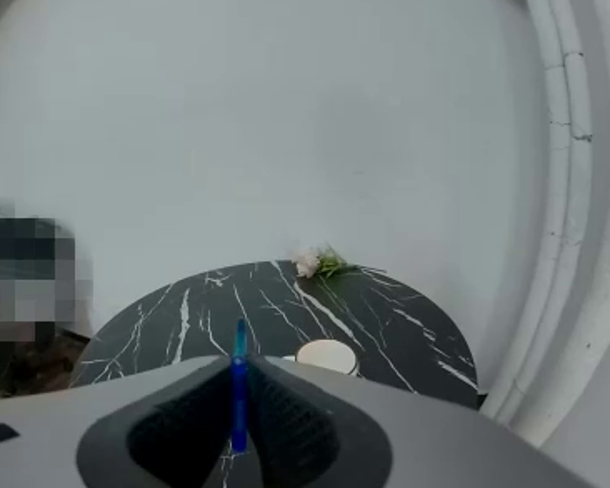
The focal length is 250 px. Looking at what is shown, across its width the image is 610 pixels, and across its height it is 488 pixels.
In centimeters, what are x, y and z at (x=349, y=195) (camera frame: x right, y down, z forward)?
(15.0, -16.0, 85.1)

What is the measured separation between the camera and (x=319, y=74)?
73.0cm

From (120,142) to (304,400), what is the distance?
3.936 feet

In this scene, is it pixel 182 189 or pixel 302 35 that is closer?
pixel 302 35

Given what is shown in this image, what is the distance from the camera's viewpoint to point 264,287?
0.736 m

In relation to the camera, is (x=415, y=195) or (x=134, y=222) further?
(x=134, y=222)

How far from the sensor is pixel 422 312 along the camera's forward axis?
1.959 ft

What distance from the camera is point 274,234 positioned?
91.7 cm

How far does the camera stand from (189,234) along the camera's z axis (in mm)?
948

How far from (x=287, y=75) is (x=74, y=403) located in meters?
0.918

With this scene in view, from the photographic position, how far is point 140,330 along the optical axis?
1.667 feet

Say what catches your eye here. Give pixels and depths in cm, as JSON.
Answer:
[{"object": "thin blue star stick", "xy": [239, 385], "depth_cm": 9.7}]

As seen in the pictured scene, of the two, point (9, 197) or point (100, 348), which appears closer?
point (100, 348)

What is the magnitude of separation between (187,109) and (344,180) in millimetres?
630

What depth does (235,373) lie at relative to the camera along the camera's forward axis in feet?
0.317

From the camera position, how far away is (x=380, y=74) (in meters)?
0.717

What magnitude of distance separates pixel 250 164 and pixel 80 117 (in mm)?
922

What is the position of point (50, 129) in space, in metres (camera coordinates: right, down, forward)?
(-1.328, -0.627, 0.829)
